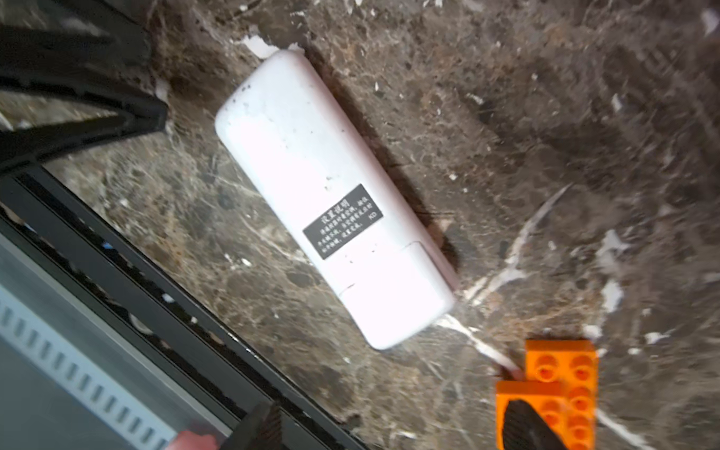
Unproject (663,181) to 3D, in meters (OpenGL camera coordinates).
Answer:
(0.131, 0.018, -0.143)

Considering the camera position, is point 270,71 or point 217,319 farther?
point 217,319

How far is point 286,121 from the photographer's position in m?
0.160

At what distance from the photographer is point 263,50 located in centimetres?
17.3

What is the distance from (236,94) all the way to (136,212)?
0.335 feet

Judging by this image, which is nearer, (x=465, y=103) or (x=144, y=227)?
(x=465, y=103)

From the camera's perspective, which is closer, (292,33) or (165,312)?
(292,33)

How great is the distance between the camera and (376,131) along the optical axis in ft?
0.556

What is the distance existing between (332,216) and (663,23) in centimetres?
15.3

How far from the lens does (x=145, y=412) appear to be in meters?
0.254

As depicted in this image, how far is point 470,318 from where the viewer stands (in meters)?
0.182

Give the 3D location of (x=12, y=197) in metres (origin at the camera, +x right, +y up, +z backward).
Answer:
(-0.211, 0.016, -0.236)

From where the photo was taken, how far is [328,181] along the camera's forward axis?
0.162 m

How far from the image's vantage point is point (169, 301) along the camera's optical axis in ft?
0.762

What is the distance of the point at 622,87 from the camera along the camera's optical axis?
138 millimetres

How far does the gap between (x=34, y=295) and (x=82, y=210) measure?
0.073 metres

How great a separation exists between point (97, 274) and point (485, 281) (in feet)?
0.765

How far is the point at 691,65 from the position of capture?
0.129 meters

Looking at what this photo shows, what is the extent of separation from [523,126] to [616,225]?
6.0 cm

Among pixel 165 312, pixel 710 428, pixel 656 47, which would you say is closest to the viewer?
pixel 656 47

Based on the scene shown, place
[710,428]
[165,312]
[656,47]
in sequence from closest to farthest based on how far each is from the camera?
[656,47] < [710,428] < [165,312]

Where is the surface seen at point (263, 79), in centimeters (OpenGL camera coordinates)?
(-4.1, 5.9, -15.8)

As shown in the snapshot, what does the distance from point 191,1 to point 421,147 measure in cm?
12.8
